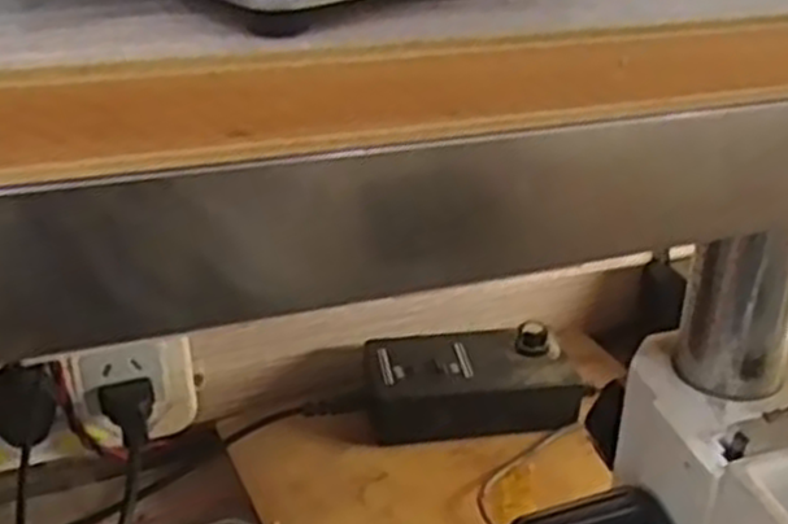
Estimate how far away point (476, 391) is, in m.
0.50
